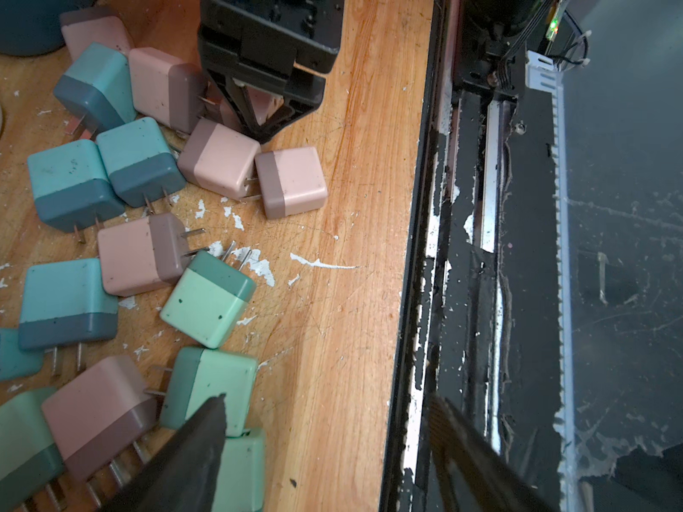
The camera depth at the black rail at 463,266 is 24 cm.
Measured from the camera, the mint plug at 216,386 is 16 cm away.
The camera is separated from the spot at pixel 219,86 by 17 cm.
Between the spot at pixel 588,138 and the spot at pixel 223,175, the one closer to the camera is the spot at pixel 223,175.
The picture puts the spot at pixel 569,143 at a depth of 29 cm.
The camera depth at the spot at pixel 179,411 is 16 cm.
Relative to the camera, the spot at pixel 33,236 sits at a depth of 18 cm.
